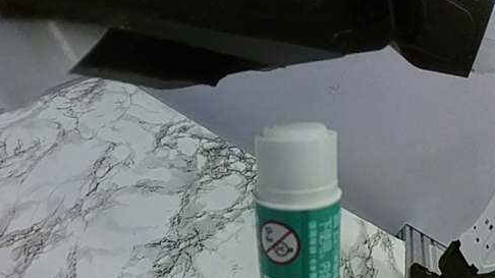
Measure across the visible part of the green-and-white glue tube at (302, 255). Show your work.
True size ≈ 1.8 cm
Edges: (260, 255), (339, 255)
Size in the image = 339 − 260 = 79 px
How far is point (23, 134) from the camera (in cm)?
40.0
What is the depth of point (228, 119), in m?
0.696
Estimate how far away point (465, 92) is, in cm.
56.4
